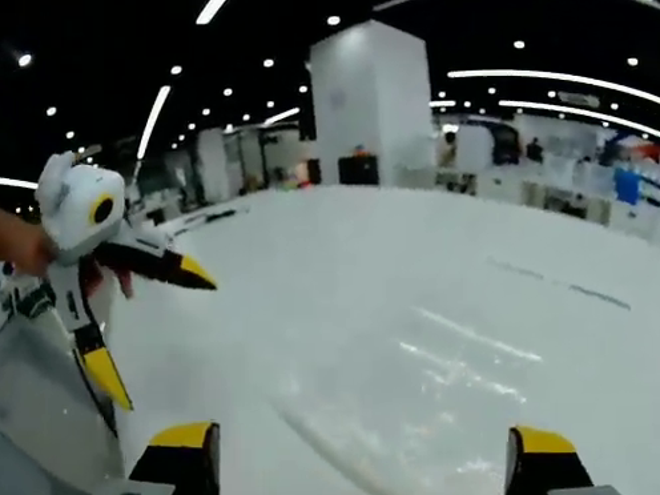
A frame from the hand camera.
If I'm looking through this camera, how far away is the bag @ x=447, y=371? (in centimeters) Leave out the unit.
23
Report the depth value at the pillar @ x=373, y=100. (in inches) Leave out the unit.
88
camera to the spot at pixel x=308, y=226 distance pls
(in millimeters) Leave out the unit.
754
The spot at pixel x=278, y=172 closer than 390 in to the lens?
Yes.
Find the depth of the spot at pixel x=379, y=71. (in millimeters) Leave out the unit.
2121
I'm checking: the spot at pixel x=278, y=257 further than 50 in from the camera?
No.
